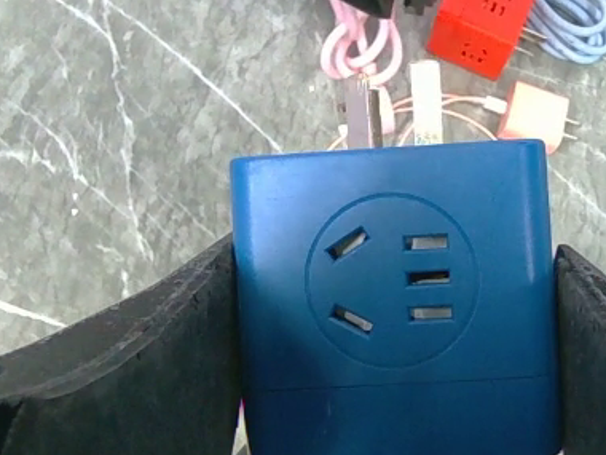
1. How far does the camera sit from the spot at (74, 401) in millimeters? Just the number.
78
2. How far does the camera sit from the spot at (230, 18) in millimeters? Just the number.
521
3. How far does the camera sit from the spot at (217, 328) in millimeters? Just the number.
120
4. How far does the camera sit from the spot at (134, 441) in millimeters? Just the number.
92
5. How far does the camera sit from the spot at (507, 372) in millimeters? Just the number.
117
